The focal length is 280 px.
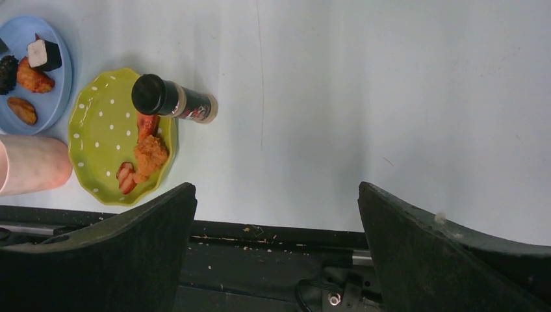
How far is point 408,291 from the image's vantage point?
9.4cm

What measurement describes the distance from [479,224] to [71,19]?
2.090 ft

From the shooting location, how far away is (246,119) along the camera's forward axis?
35.5 centimetres

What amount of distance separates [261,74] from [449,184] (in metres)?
0.245

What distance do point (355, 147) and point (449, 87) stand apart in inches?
4.41

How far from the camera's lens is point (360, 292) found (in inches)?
12.11

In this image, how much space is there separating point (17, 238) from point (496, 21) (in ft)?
2.447

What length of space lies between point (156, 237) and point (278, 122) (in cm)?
25.5

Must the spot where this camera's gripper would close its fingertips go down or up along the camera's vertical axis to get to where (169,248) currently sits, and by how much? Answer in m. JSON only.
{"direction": "down", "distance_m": 0.020}

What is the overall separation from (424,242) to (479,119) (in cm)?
25.7

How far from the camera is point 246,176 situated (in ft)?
1.170

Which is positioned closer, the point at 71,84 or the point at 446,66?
the point at 446,66

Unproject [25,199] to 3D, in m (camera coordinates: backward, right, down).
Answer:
(-0.493, -0.451, 0.076)

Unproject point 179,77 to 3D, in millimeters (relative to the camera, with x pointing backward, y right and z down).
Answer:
(-385, -136, -111)

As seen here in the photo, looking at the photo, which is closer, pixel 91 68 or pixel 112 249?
pixel 112 249

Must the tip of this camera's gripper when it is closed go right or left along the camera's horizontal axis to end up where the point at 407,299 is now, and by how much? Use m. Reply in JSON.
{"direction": "right", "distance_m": 0.045}

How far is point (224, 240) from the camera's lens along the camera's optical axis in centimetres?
37.1

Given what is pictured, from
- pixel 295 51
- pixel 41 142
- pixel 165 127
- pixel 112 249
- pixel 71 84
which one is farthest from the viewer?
pixel 71 84

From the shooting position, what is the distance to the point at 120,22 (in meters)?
0.418

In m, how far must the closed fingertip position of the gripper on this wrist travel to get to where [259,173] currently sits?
0.203

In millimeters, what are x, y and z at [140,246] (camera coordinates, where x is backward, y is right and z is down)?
(-90, -45, 29)

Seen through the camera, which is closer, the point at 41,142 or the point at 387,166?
the point at 387,166

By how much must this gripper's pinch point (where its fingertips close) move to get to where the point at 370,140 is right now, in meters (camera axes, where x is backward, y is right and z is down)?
(-0.159, 0.102, -0.036)

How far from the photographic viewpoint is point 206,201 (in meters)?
0.376

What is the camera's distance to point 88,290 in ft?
0.215

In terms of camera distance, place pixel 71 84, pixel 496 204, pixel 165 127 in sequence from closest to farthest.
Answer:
1. pixel 496 204
2. pixel 165 127
3. pixel 71 84

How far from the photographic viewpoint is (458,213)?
28.4 centimetres
